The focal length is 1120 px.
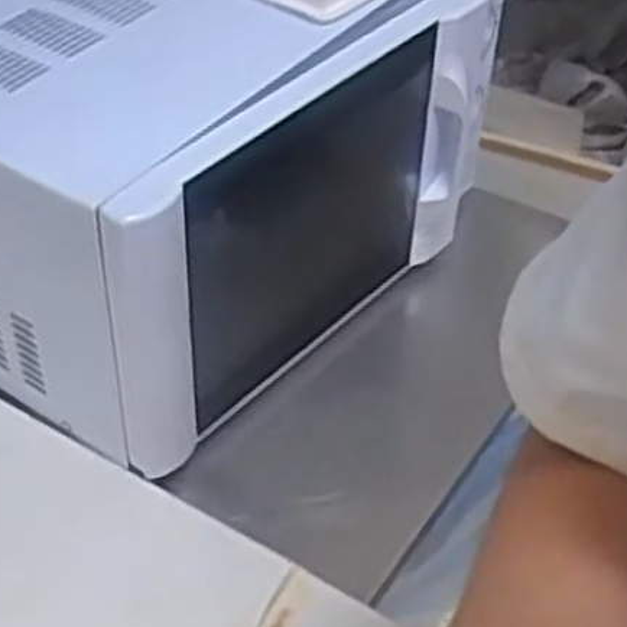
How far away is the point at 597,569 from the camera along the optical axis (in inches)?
13.95

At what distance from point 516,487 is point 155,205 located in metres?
0.351

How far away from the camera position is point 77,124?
0.798 m

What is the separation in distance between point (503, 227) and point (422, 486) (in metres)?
0.307

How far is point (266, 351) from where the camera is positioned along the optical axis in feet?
2.878

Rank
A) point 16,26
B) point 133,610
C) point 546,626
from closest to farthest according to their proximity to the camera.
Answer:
point 546,626 → point 133,610 → point 16,26

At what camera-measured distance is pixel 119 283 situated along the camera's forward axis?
28.08 inches

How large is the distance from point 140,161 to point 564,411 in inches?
20.76

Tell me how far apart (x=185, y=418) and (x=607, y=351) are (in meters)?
0.518

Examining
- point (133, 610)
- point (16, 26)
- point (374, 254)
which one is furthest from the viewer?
point (374, 254)

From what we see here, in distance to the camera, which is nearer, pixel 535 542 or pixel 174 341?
pixel 535 542

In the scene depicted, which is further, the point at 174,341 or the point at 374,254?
the point at 374,254

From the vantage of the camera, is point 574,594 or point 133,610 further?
point 133,610

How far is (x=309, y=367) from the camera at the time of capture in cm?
93.1

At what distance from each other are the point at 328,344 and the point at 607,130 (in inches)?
43.22

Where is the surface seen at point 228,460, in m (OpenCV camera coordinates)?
(-0.065, 0.112, 0.850)

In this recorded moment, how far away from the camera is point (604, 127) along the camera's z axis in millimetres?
1882

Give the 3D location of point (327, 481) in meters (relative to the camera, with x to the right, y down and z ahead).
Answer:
(0.010, 0.127, 0.851)

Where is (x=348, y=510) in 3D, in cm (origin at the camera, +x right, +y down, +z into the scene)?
(2.5, 14.5, 82.7)

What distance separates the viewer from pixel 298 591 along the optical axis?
751mm

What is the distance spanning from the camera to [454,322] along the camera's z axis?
0.997 metres

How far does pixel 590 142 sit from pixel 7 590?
1378mm

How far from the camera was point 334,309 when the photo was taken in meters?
0.943
